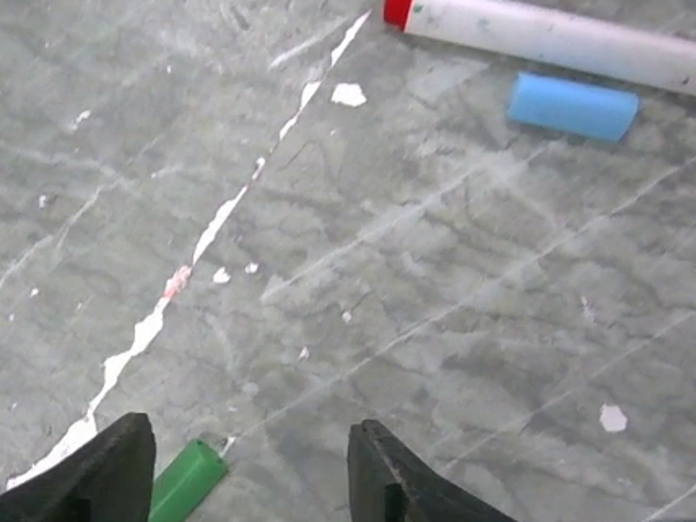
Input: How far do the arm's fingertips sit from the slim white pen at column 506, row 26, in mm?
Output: About 125 mm
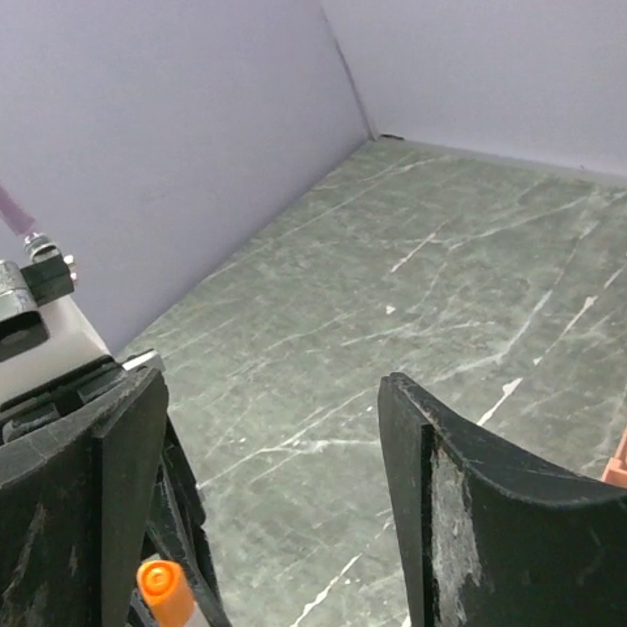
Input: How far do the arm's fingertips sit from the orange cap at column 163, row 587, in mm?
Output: About 68 mm
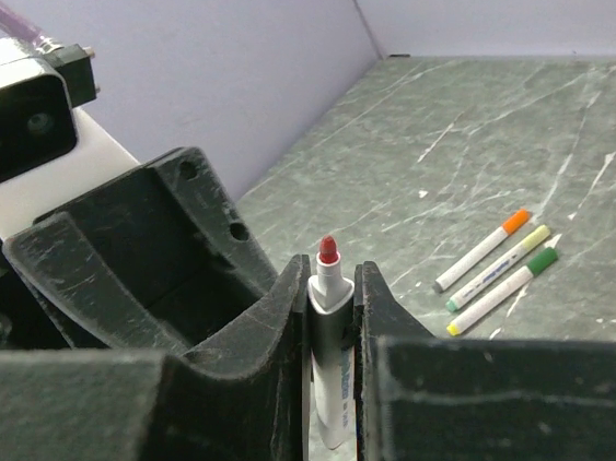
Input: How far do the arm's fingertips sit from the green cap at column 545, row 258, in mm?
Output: About 336 mm
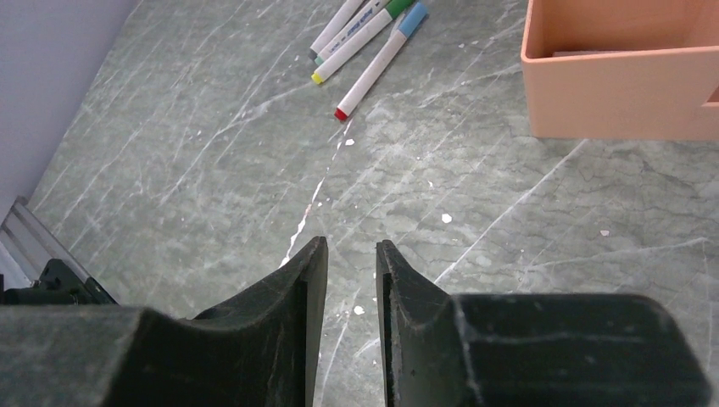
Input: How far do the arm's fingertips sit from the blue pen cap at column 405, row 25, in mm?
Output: About 248 mm
